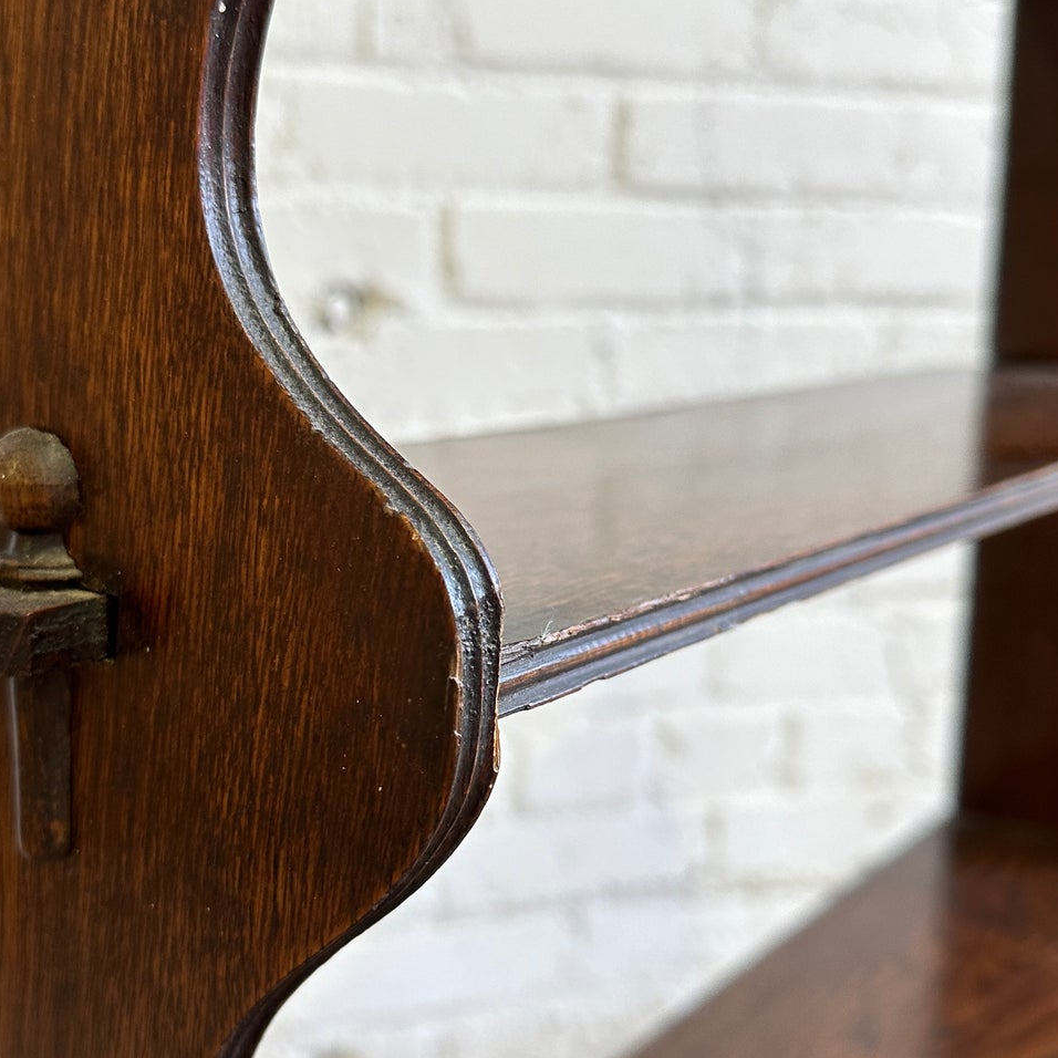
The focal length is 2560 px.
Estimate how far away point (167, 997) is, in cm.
61.8
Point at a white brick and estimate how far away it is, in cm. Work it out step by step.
Location: (806, 148)
Edge pixels: (623, 139), (989, 157)
Size in pixels = sqrt((989 - 623)**2 + (157 - 139)**2) = 366 px
Actual size ~ 18.5 cm
Depth = focal length * actual size / size in pixels = 2560 * 18.5 / 366 = 129.4 cm
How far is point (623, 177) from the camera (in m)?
1.234
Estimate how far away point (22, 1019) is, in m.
0.646
